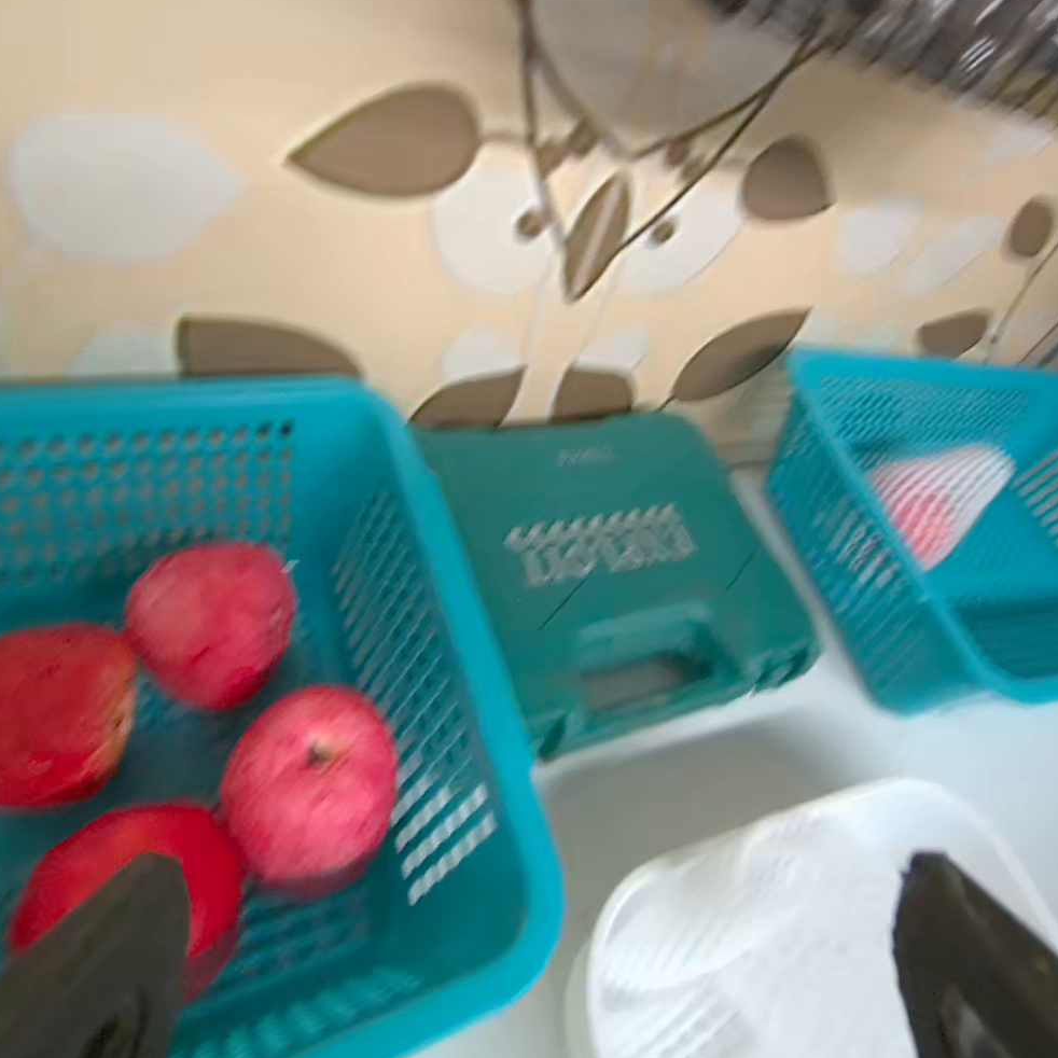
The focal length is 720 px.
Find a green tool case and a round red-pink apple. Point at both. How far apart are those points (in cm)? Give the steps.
Green tool case: pixel (649, 615), depth: about 40.0 cm
Round red-pink apple: pixel (311, 764), depth: about 28.0 cm
Offset in the image plane: about 15.2 cm
Depth offset = 40.0 - 28.0 = 12.0 cm
Distance = sqrt(offset in the image plane^2 + depth offset^2) = sqrt(15.2^2 + 12.0^2) = 19.4 cm
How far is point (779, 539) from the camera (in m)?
0.553
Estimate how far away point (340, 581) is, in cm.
38.6
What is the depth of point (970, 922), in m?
0.080
